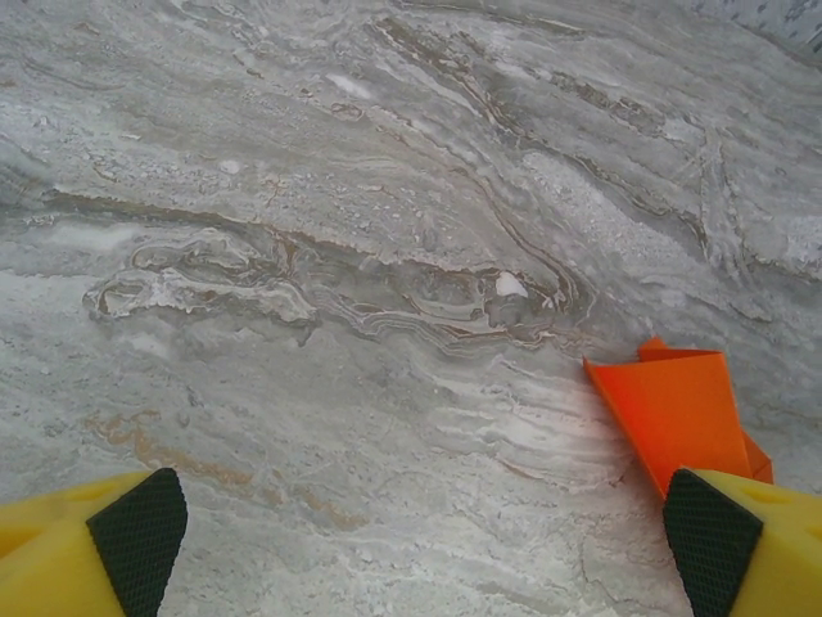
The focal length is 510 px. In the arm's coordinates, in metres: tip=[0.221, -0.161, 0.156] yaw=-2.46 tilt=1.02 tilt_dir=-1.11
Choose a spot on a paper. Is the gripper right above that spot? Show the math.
Paper: at (671, 402)
Spot straight below the gripper: (308, 559)
Error right in the image ≈ 0.184 m
Error up in the image ≈ 0.080 m
Image right, in the arm's axes = (cos(yaw), sin(yaw)) = (cos(-2.46), sin(-2.46)) = (-0.777, -0.630)
Image up, in the arm's axes = (-sin(yaw), cos(yaw)) = (0.630, -0.777)
Move = error right × image right + error up × image up = 0.184 × (-0.777, -0.630) + 0.080 × (0.630, -0.777) = (-0.093, -0.178) m
Goal = tip + move = (0.221, -0.161) + (-0.093, -0.178) = (0.128, -0.339) m
Length of the move = √((-0.093)² + (-0.178)²) = 0.201 m
Lined up (within 0.02 m)? 0.201 ≥ 0.02, so no
